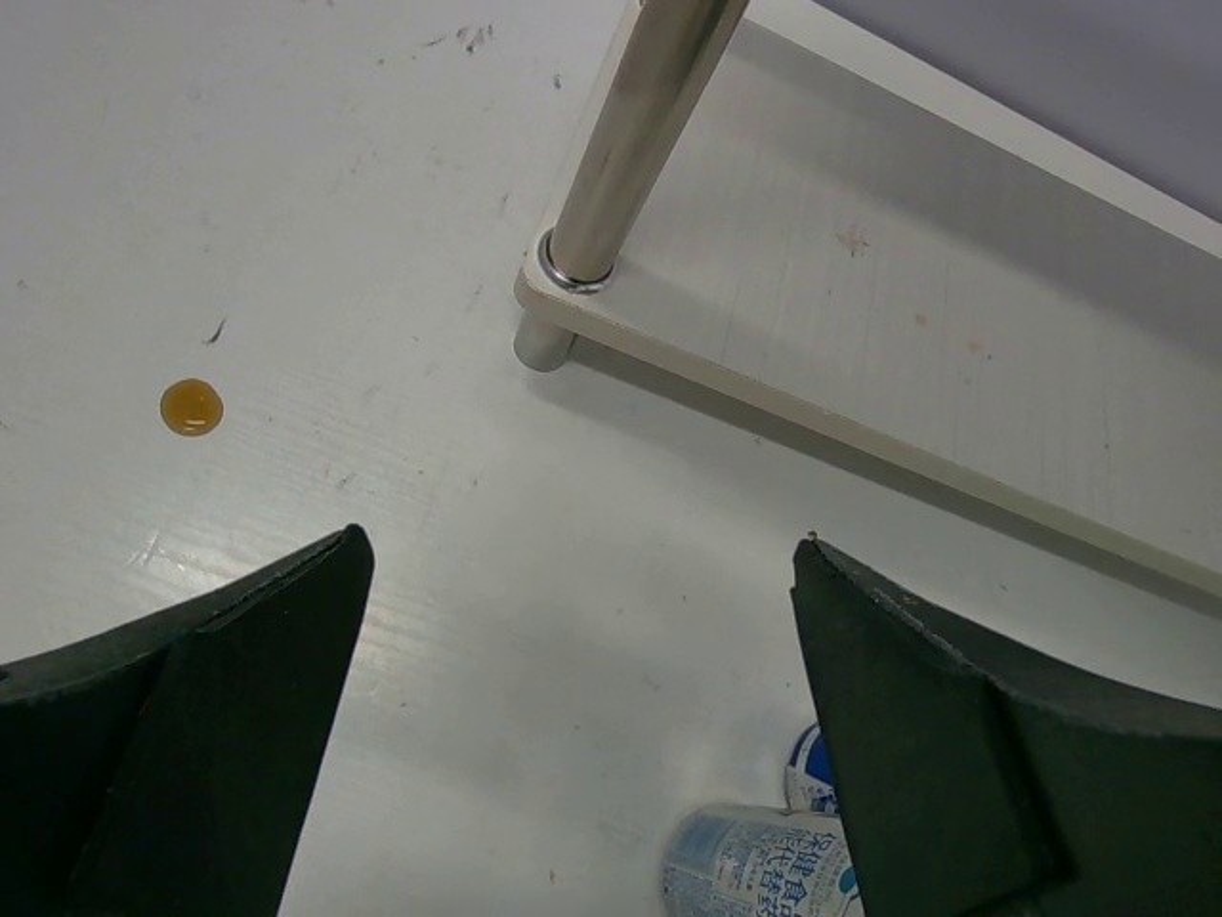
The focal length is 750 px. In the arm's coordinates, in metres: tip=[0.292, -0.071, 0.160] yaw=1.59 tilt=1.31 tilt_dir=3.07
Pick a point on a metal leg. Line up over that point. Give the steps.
Metal leg: at (680, 37)
Going straight down, the gripper lands at: (464, 662)
Gap right in the picture ≈ 0.014 m
Gap up in the picture ≈ 0.127 m
Picture right, in the arm's axes = (cos(yaw), sin(yaw)) = (cos(1.59), sin(1.59)) = (-0.019, 1.000)
Picture up, in the arm's axes = (-sin(yaw), cos(yaw)) = (-1.000, -0.019)
Move = gap right × picture right + gap up × picture up = 0.014 × (-0.019, 1.000) + 0.127 × (-1.000, -0.019) = (-0.127, 0.012) m
Target = tip + move = (0.292, -0.071) + (-0.127, 0.012) = (0.165, -0.059) m
Distance to move = √((-0.127)² + 0.012²) = 0.128 m
Lined up already (within 0.02 m)? 0.128 ≥ 0.02, so no
